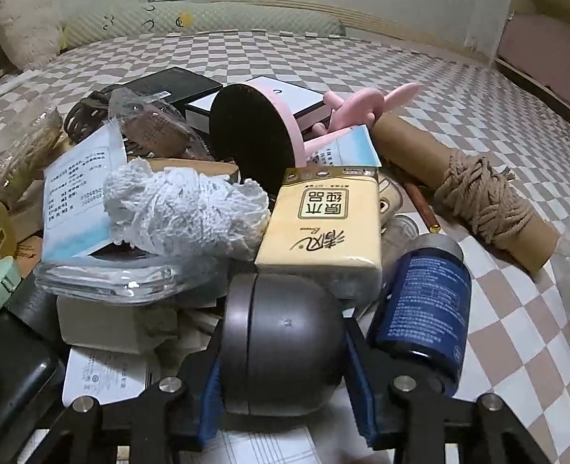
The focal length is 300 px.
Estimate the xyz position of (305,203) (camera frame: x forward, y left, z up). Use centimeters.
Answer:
(14.4, -1.0, 1.4)

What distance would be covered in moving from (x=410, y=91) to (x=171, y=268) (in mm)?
293

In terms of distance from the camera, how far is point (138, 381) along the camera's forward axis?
0.11 meters

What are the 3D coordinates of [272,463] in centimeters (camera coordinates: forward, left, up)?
(9.3, 0.5, -9.0)

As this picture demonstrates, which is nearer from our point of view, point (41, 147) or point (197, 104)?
point (41, 147)

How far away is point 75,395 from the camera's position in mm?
98

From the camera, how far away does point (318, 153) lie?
0.20 metres

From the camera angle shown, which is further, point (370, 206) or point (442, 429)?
point (370, 206)

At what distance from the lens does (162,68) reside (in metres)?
0.47

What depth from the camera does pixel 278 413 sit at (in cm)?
9.4

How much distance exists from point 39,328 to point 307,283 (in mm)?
132

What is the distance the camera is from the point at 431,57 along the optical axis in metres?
0.89

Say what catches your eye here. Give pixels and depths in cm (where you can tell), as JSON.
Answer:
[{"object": "yellow tissue pack", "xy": [321, 222], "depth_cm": 13.4}, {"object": "dark grey egg-shaped case", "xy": [281, 331], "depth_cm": 8.9}, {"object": "pink-rimmed disc", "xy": [252, 134], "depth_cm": 18.8}, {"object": "blue bottle", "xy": [424, 305], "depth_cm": 11.8}, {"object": "black pouch", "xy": [1, 389]}]

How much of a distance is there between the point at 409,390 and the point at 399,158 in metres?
0.23

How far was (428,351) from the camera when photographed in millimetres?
102

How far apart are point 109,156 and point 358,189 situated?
14.8 cm

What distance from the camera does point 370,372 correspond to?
79 mm
